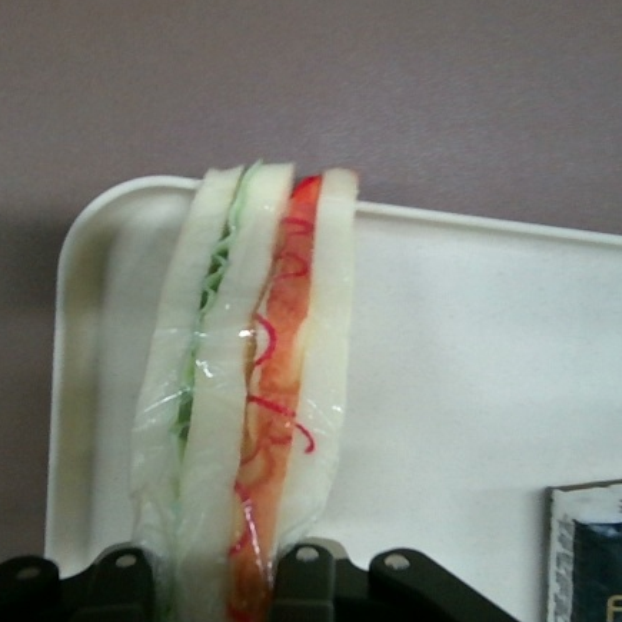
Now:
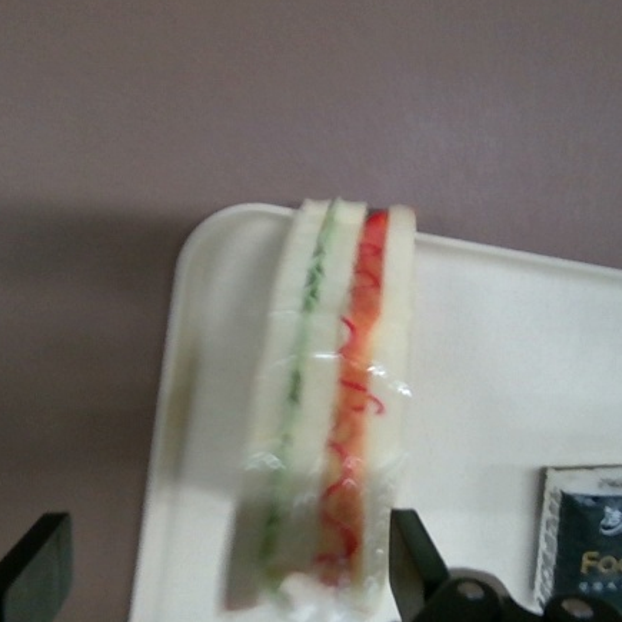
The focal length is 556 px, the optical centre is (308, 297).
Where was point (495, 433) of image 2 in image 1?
[486, 451]
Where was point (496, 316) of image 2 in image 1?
[479, 305]
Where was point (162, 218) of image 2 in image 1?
[34, 203]
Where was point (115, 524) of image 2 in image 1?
hidden
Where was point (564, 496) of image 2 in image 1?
[578, 527]
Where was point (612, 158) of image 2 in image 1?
[611, 95]
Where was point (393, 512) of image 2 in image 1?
on the gripper
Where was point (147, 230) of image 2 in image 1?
[16, 222]
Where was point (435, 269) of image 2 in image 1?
[398, 249]
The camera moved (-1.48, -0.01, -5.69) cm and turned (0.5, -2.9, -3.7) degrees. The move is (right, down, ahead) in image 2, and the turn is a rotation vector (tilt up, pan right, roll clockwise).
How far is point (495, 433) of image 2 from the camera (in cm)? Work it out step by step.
Match in image 1: (486, 451)
Lens distortion: small
Without the rotation = (486, 451) rotated by (-0.5, 2.9, 3.7) degrees = (507, 471)
Shift in y = 471 - 433 = 38 px
Pixels from centre = 471 - 297 = 174 px
Depth = (focal length * move down - pixels from centre * move ahead) / shift = (556 * (-0.01) - 174 * (-5.69)) / 38 = (-5.56 - (-990.06)) / 38 = 984.5 / 38 = 25.9 cm
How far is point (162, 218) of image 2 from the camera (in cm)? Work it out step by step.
Match in image 1: (34, 203)
Lens distortion: small
Without the rotation = (34, 203) rotated by (-0.5, 2.9, 3.7) degrees = (75, 194)
Shift in x = 75 - 162 = -87 px
Pixels from centre = 75 - 308 = -233 px
Depth = (focal length * move right - pixels from centre * move ahead) / shift = (556 * (-1.48) - (-233) * (-5.69)) / (-87) = (-822.88 - 1325.77) / (-87) = -2148.65 / (-87) = 24.7 cm
